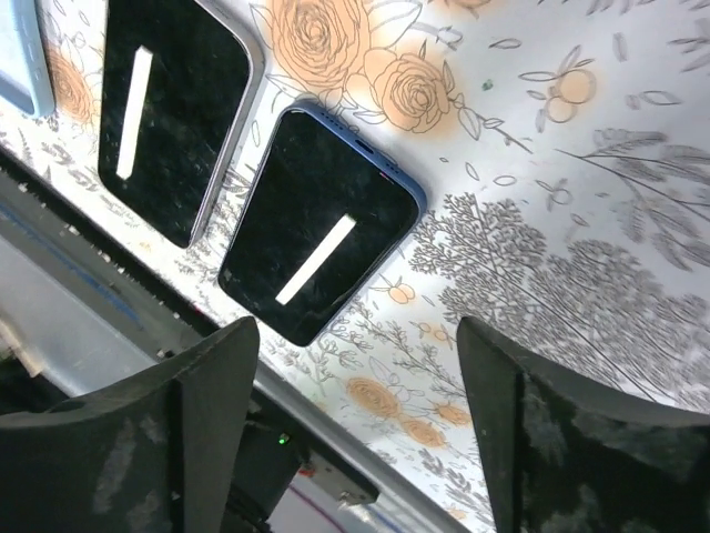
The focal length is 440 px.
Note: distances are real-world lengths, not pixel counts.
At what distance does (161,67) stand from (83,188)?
157 mm

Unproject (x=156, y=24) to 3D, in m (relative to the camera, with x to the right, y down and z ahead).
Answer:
(-0.082, -0.100, 0.175)

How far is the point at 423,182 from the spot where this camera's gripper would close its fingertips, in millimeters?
64

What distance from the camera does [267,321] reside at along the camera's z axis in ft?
0.889

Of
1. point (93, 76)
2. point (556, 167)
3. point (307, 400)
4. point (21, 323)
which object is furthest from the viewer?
point (21, 323)

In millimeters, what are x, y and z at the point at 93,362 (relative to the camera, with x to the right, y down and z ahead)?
(-345, 119, 559)

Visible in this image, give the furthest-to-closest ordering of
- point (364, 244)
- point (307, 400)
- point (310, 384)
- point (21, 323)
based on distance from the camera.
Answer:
1. point (21, 323)
2. point (307, 400)
3. point (310, 384)
4. point (364, 244)

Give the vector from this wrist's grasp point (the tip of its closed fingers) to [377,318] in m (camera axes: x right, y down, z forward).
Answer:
(0.012, 0.006, 0.088)

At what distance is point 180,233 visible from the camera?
257mm

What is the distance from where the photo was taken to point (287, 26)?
15.7 cm

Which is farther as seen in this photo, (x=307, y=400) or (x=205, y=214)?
(x=307, y=400)

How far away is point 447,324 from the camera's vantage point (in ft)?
0.706

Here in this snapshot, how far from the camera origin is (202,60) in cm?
17.5

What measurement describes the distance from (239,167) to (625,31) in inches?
6.50

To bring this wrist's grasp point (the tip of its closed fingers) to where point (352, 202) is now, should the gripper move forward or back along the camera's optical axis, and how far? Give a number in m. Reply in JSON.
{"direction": "forward", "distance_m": 0.035}

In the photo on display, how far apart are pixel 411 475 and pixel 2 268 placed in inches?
19.68

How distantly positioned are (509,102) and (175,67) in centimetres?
13.8

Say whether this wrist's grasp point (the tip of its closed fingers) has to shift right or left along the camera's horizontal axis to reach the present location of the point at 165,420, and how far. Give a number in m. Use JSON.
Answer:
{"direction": "left", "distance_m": 0.035}

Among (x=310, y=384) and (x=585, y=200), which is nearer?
(x=585, y=200)

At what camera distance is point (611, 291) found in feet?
0.532

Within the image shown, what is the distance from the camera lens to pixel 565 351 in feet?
0.626

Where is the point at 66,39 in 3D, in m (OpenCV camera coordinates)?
(-0.147, -0.116, 0.216)

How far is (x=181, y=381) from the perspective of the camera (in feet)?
0.293

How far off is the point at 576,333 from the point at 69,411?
0.584 ft

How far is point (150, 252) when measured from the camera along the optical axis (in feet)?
1.018

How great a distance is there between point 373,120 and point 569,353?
130mm

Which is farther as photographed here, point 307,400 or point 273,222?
point 307,400
